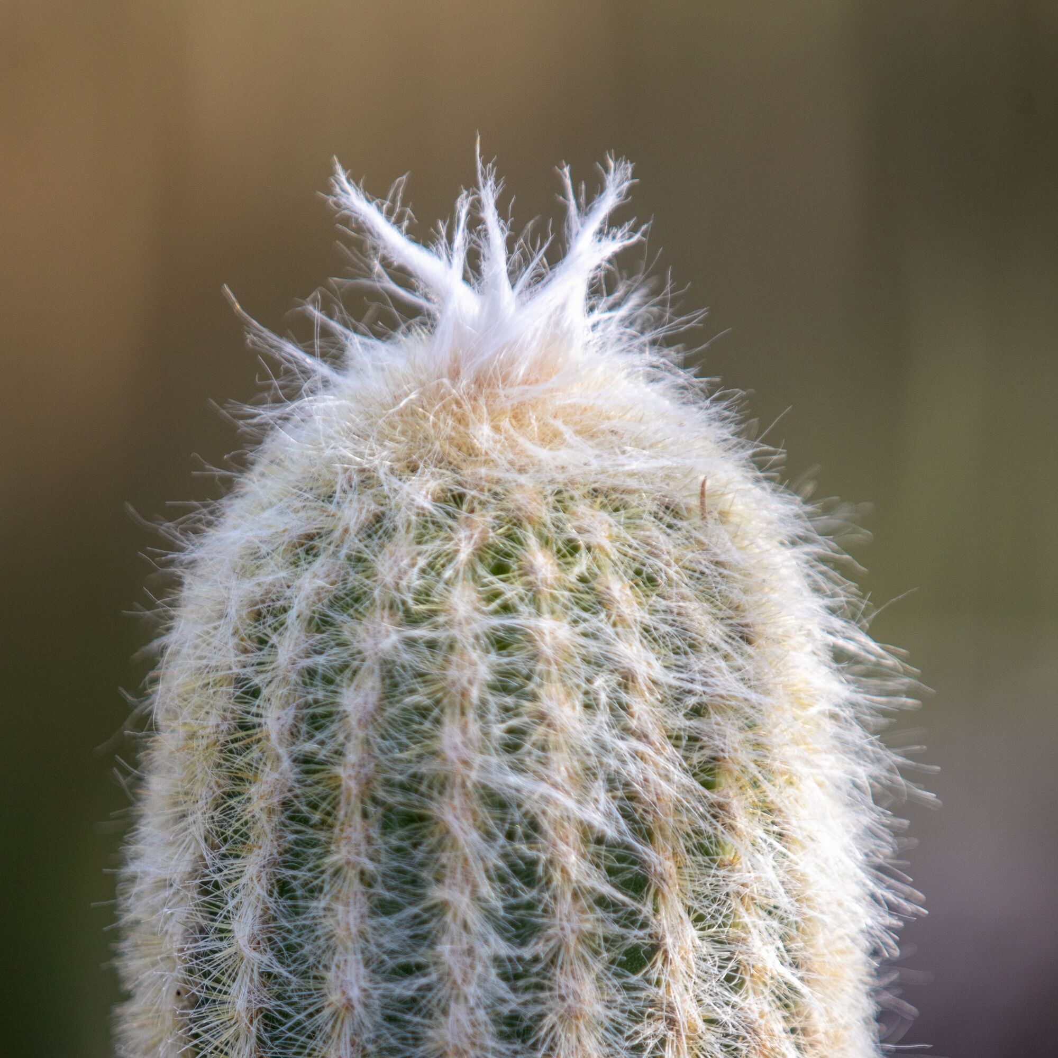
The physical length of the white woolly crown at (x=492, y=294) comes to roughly 31 mm.
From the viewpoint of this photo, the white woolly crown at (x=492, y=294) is 103 mm away.
